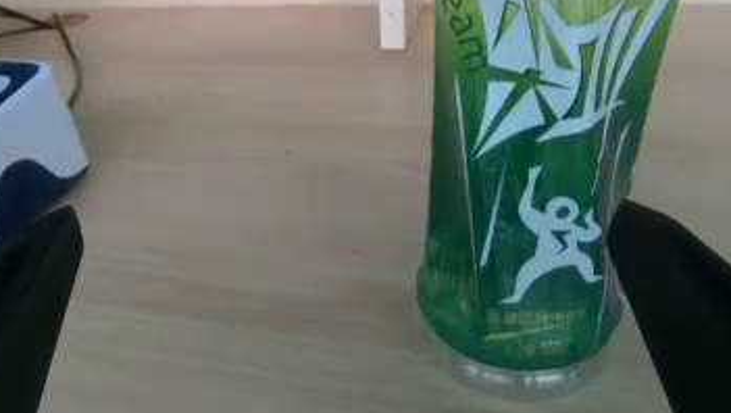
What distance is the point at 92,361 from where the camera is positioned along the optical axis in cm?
27.1

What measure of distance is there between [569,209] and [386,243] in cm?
14.5

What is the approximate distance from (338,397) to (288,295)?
0.208ft

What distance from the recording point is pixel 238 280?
0.311 meters

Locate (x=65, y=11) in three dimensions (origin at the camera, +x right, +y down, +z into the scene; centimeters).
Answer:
(-31.1, -20.2, 69.2)

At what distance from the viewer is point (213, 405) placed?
25.0cm

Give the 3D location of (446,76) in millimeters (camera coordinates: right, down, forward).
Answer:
(21, -35, 190)

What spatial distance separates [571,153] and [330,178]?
211 millimetres

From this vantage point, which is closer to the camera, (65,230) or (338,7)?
(65,230)

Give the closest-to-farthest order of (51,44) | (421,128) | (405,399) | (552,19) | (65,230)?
(65,230) < (552,19) < (405,399) < (421,128) < (51,44)

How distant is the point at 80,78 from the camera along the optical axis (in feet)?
1.743

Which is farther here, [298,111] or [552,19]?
[298,111]

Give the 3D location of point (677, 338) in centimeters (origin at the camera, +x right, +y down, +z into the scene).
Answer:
(4.6, 2.0, 10.3)

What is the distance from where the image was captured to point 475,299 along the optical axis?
21.2 centimetres

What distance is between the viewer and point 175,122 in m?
0.456

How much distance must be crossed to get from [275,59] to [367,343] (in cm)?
32.2

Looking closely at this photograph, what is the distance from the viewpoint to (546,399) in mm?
248

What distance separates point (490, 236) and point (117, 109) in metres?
0.362

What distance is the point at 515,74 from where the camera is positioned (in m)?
0.175

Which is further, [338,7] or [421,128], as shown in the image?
[338,7]

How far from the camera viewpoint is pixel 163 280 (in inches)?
12.33

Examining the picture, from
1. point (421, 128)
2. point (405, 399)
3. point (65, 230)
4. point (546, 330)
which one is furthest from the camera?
point (421, 128)

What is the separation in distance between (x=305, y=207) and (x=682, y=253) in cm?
26.4
